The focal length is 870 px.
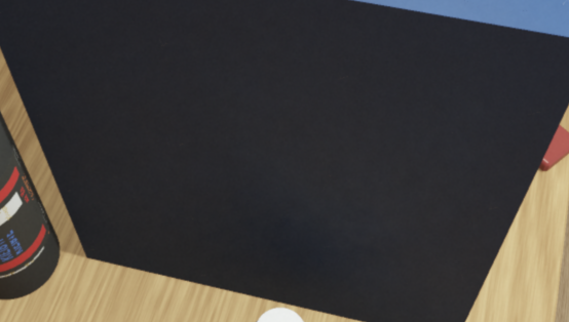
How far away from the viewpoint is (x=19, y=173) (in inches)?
22.79

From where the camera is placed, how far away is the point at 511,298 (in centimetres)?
67.5

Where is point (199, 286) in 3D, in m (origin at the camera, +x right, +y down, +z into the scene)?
(-0.066, 0.098, 0.677)

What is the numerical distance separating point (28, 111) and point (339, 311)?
27.9cm

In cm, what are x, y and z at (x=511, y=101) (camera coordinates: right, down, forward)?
(10.5, -2.8, 40.8)

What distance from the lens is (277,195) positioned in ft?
1.748

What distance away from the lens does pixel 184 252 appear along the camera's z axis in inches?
25.04

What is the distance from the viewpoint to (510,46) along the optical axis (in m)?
0.378

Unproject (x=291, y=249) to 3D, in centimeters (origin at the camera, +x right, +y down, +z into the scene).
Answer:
(0.4, 6.0, 59.0)

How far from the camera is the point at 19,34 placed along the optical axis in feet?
1.491

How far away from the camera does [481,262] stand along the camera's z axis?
542 mm

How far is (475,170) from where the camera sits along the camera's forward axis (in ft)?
1.515

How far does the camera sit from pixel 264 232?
578 millimetres
